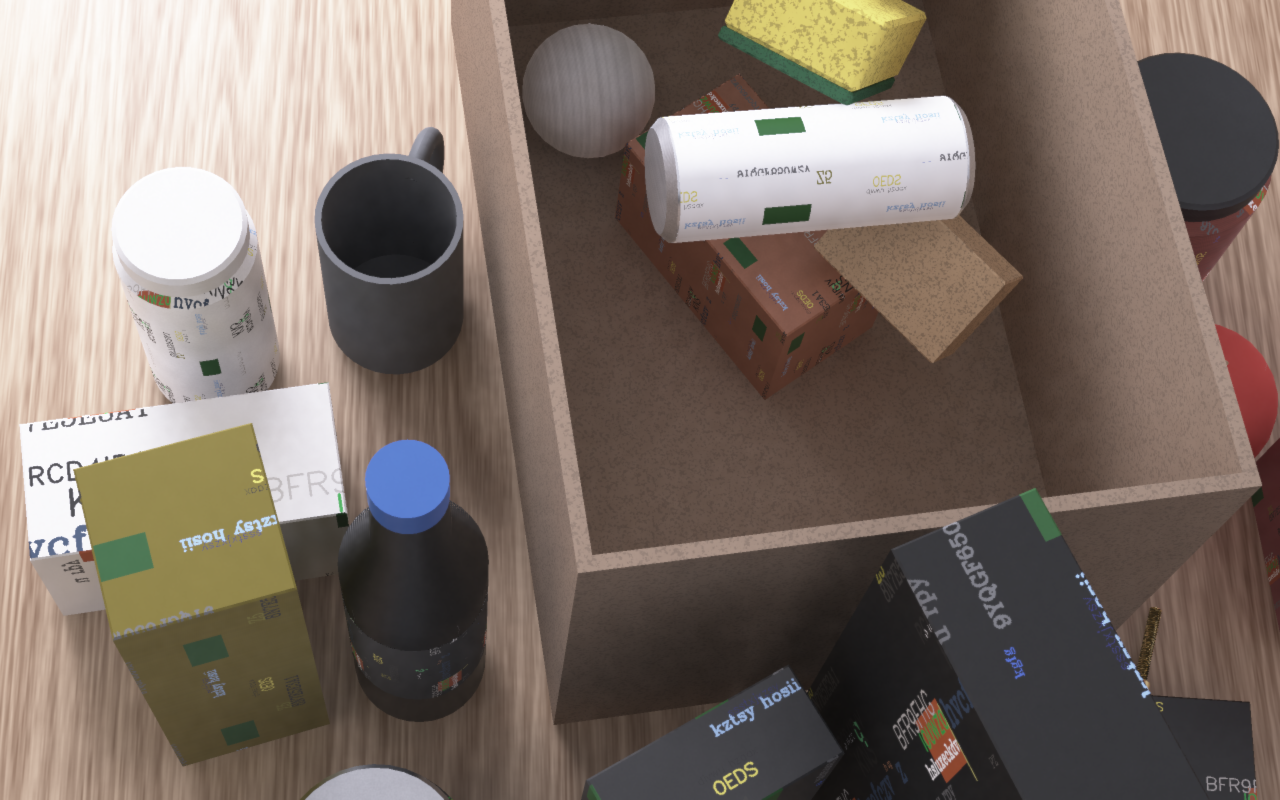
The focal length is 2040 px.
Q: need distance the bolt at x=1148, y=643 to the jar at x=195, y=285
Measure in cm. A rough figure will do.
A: 47 cm.
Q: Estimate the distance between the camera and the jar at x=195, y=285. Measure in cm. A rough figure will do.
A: 85 cm.
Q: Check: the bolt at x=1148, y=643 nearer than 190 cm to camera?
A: Yes.
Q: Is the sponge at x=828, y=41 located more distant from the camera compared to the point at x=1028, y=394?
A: No.
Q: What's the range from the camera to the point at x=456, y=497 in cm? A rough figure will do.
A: 97 cm.
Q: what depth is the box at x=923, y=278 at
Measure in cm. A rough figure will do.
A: 91 cm.
